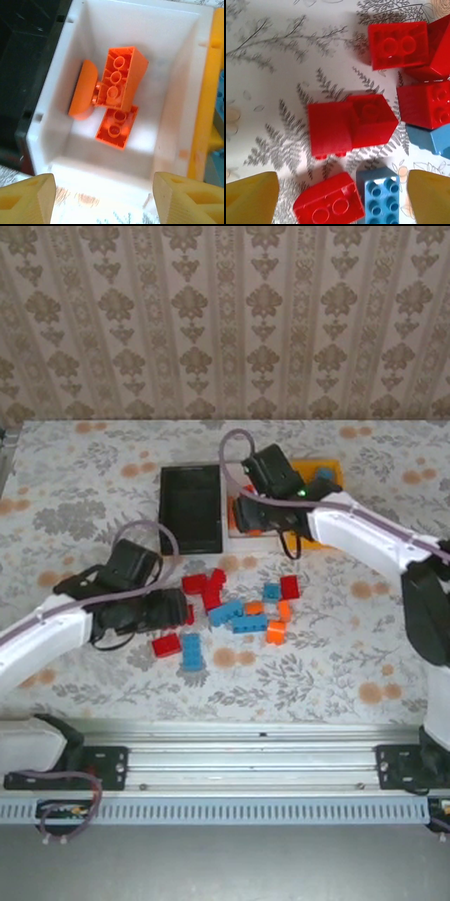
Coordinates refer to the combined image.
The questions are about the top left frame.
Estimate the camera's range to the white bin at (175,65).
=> 7.8 inches
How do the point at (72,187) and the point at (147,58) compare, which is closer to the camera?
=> The point at (72,187)
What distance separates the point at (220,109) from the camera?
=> 7.5 inches
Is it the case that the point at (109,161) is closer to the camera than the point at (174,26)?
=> Nope
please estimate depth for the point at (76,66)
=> 7.2 inches
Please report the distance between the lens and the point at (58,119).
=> 6.5 inches
